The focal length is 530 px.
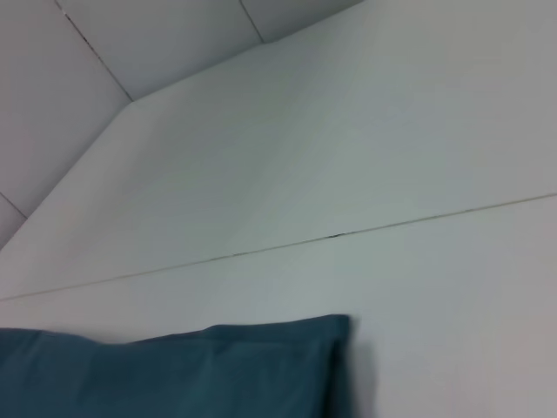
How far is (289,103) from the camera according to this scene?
0.740 m

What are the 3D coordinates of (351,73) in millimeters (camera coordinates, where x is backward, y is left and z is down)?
(-702, -90, -182)

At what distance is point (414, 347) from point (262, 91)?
0.579 metres

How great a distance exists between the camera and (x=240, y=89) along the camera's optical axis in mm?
897

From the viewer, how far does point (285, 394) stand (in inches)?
13.86

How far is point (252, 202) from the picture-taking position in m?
0.582

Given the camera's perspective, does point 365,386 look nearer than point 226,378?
Yes

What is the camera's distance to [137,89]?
3.951 ft

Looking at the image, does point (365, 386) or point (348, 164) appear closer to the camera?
point (365, 386)

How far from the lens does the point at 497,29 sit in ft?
1.919

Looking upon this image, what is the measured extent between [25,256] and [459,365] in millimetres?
736

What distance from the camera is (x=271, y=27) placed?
3.224ft

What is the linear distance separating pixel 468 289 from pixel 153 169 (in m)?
0.593

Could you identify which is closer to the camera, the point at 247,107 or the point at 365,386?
the point at 365,386

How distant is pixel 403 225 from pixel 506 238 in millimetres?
85

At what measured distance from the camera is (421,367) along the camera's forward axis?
1.051 ft

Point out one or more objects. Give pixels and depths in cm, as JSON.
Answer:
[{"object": "shirt", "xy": [175, 375], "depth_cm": 43.1}]

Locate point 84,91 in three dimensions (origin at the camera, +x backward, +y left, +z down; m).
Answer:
(-1.142, 0.427, -0.256)
